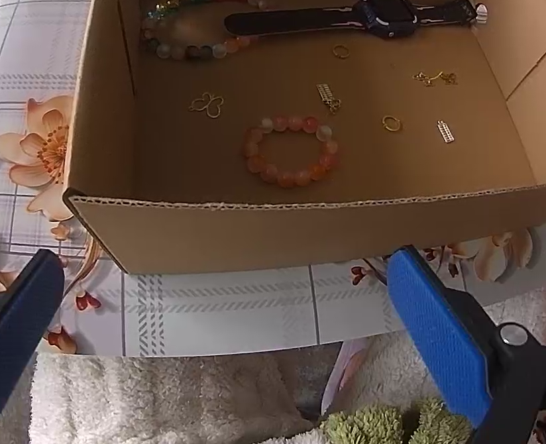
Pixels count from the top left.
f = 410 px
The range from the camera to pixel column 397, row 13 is 0.280 m.
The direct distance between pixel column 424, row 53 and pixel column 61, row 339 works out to 0.320 m.
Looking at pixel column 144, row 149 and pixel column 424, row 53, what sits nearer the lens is pixel column 144, row 149.
